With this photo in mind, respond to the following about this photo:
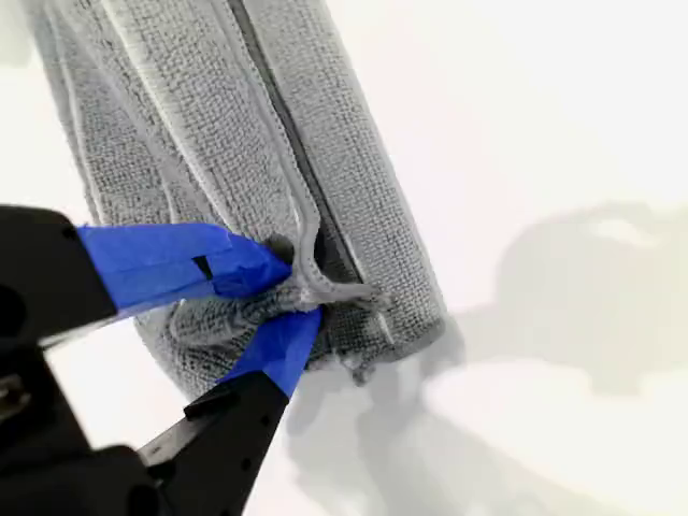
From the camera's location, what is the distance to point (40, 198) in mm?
246

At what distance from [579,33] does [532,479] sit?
14.4 centimetres

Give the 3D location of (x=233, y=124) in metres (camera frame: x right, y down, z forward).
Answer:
(-0.034, -0.039, 0.144)

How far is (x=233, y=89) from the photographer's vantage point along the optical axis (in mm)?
144

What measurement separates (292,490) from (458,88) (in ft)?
0.557

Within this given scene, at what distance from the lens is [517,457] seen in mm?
170

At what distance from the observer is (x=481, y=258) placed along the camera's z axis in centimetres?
16.0

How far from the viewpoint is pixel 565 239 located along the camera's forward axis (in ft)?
0.494

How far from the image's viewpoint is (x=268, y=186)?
0.478ft

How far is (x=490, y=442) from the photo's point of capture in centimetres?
17.1

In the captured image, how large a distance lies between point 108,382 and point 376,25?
8.78 inches

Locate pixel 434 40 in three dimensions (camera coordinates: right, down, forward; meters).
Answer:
(0.027, -0.067, 0.150)

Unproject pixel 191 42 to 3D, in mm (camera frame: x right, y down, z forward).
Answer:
(-45, -63, 142)

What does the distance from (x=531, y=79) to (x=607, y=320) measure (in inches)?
3.05

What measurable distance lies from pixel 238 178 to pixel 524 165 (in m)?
0.087

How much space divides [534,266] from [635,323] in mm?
34

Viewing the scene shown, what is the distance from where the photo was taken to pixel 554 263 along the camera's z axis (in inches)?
6.03

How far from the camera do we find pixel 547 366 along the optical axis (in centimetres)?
16.0
